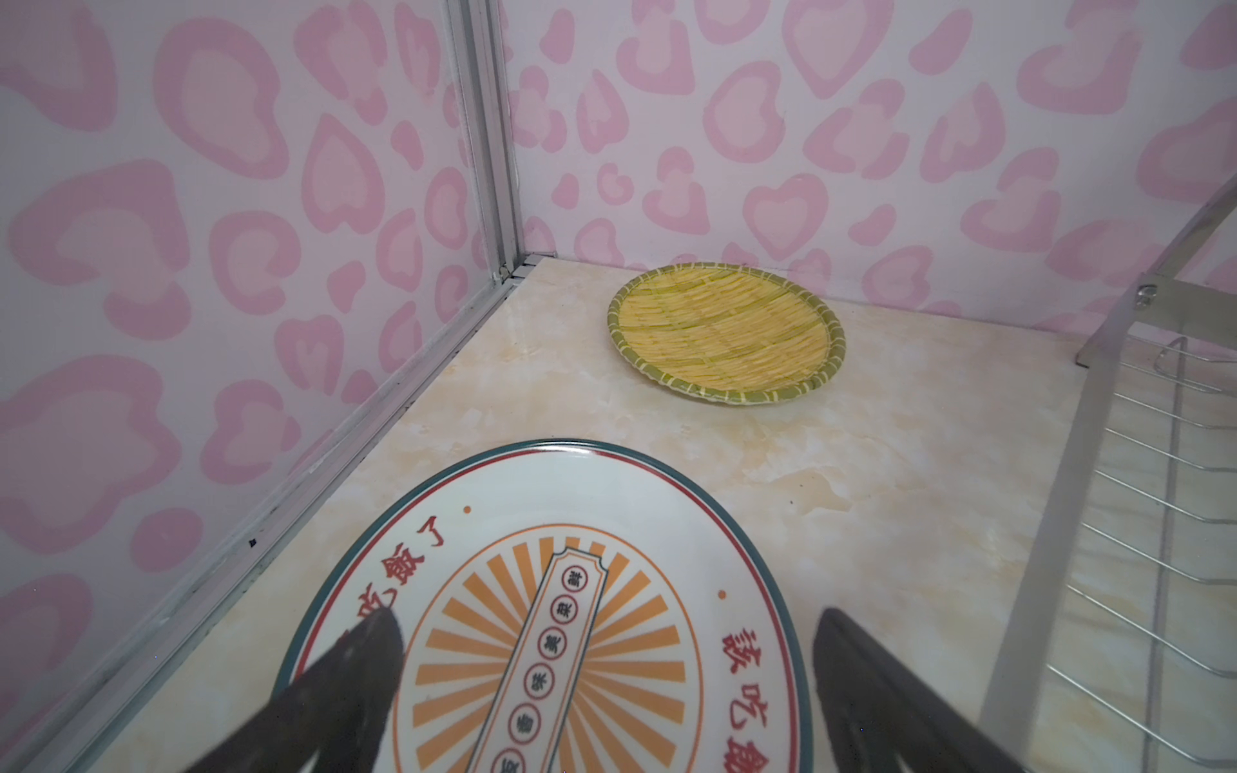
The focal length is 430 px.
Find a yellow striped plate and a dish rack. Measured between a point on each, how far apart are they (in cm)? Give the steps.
Yellow striped plate: at (723, 331), depth ≈ 35.6 cm
Dish rack: at (1114, 669), depth ≈ 18.2 cm
Offset in the image plane ≈ 19.3 cm
Depth offset = 35.6 - 18.2 = 17.4 cm
Distance = sqrt(offset in the image plane^2 + depth offset^2) = sqrt(19.3^2 + 17.4^2) = 26.0 cm
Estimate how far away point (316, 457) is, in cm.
32.4
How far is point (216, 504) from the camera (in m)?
0.268
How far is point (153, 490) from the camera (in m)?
0.236
